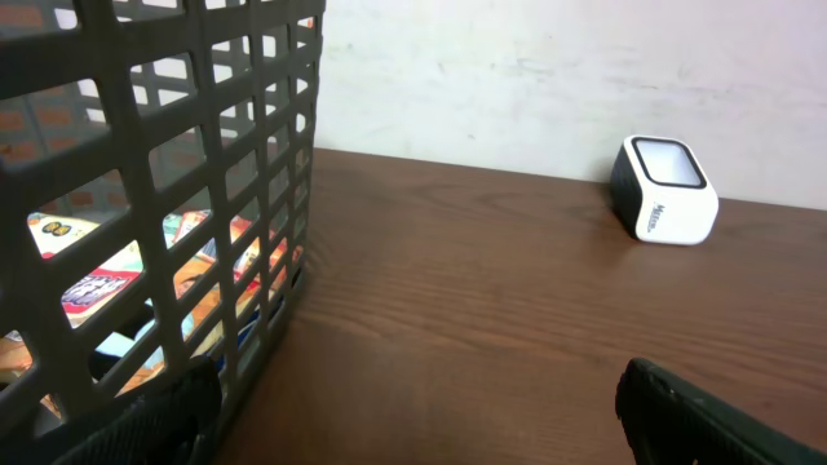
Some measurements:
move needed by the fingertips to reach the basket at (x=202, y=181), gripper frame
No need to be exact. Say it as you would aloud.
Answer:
Seventy-three millimetres left, twenty-five millimetres up, sixty-seven millimetres forward.
